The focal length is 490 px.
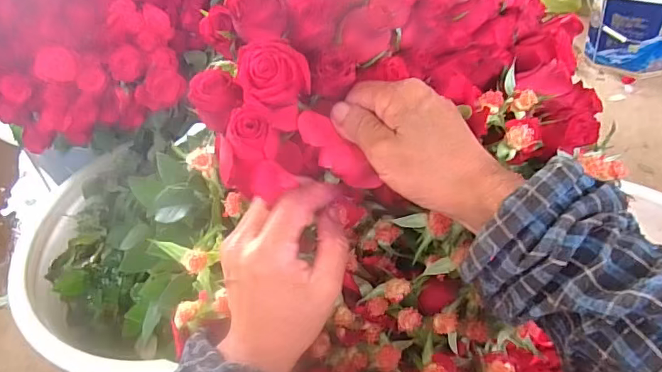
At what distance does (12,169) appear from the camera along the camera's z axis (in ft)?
5.586

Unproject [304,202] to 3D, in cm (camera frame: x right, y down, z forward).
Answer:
(-1.6, 1.0, 29.4)

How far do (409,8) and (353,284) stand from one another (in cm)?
20.0

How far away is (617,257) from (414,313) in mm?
138

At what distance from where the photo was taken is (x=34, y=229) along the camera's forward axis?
2.599 ft

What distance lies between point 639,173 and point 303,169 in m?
1.289

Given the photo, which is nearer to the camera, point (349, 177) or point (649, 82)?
point (349, 177)

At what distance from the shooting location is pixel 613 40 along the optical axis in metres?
1.623

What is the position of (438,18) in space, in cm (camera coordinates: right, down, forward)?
(7.7, -11.9, 34.9)

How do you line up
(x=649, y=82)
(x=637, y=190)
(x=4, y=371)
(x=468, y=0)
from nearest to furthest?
(x=468, y=0) → (x=637, y=190) → (x=4, y=371) → (x=649, y=82)

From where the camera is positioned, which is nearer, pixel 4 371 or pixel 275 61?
pixel 275 61

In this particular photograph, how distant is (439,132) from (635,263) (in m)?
0.114

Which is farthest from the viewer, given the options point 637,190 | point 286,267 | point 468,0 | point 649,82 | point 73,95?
point 649,82

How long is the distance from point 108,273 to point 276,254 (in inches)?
22.59

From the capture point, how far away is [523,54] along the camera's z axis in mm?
396

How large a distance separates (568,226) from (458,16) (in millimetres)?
215

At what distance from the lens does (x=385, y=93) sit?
29.7 centimetres

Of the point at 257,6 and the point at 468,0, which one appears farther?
the point at 468,0

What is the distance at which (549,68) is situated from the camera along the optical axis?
34.7 centimetres

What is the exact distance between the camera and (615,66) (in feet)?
5.491

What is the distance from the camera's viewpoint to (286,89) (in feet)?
0.980

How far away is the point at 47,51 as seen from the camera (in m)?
0.647

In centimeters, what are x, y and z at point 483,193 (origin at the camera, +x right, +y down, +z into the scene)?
(8.0, 0.4, 26.0)
